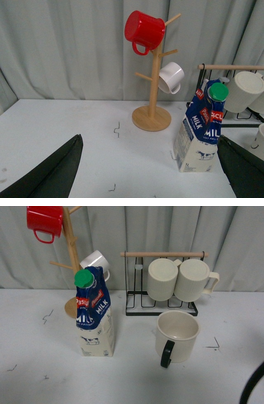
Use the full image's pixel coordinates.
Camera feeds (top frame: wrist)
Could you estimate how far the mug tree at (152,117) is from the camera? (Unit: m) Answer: 0.514m
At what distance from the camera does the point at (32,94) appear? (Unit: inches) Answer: 23.9in
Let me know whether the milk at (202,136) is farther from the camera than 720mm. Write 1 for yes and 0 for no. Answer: 0
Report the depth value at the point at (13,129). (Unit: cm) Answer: 48.6cm
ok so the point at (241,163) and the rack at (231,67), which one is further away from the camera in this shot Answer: The rack at (231,67)
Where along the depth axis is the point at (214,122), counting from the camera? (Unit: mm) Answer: 282mm
